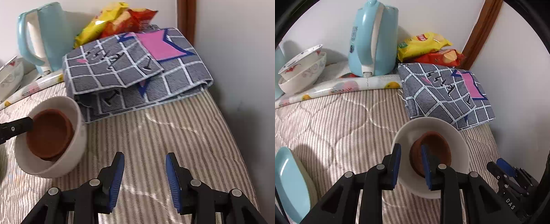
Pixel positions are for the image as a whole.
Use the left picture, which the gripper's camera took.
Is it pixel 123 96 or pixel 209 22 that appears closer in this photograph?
pixel 123 96

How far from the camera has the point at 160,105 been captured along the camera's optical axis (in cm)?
22.9

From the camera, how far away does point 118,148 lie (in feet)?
0.62

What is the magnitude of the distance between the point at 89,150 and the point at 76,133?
0.196 ft

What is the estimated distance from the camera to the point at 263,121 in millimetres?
209

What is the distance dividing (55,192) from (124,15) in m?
0.33

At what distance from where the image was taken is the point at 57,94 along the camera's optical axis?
0.29m

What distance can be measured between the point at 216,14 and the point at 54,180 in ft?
1.66

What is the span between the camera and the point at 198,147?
0.577 ft

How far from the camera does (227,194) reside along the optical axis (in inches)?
2.32

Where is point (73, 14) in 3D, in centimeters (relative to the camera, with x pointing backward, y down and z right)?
(-34.9, -32.7, -21.9)

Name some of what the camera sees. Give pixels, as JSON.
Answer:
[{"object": "white bowl", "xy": [76, 125]}]

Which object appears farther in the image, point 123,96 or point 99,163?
point 123,96

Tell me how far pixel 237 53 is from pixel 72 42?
0.43 m

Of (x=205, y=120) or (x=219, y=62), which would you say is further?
(x=219, y=62)

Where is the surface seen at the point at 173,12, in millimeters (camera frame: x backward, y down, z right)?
(-405, -363, 125)

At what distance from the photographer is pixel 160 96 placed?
0.23 m

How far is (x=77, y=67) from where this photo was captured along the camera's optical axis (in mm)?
234
